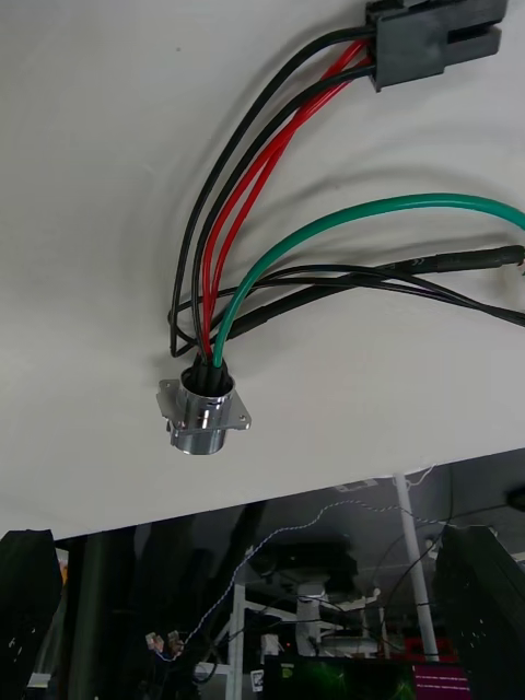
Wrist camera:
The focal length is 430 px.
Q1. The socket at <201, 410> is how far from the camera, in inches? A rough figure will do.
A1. 6 in

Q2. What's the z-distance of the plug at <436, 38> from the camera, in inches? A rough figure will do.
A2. 3 in

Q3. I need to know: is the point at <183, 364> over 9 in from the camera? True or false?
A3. False

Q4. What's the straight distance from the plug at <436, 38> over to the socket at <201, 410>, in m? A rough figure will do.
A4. 0.12 m

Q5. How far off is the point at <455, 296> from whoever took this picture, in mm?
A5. 123 mm

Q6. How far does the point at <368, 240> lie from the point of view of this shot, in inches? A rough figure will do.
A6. 4 in

